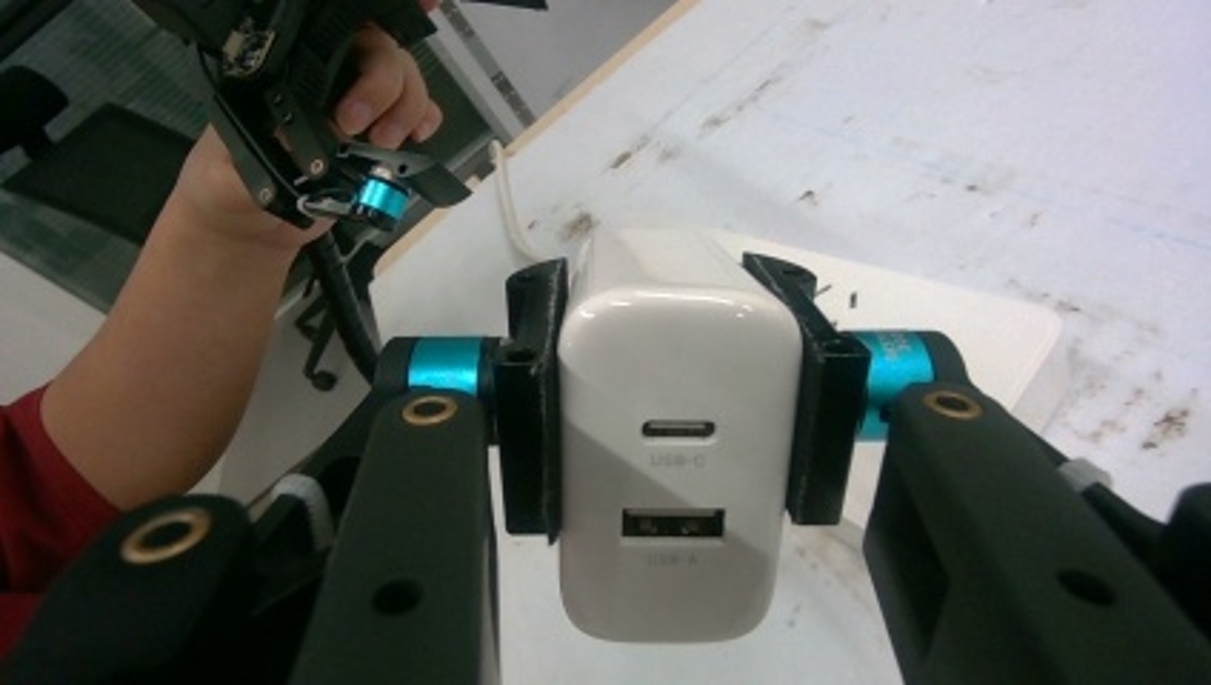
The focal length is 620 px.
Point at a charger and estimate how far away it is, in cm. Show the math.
Position in the image: (681, 440)
Edges: (565, 436), (793, 439)
Span in the image = sqrt((793 - 565)^2 + (439 - 436)^2) = 228 px
Actual span: about 3.1 cm
Distance = focal length * actual span / span in the image = 620 * 3.1 / 228 = 8.4 cm
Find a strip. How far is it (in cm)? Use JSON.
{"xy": [1023, 335], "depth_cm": 18.0}
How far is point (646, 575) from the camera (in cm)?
9.0
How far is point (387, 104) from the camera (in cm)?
24.8
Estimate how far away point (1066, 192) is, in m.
0.236
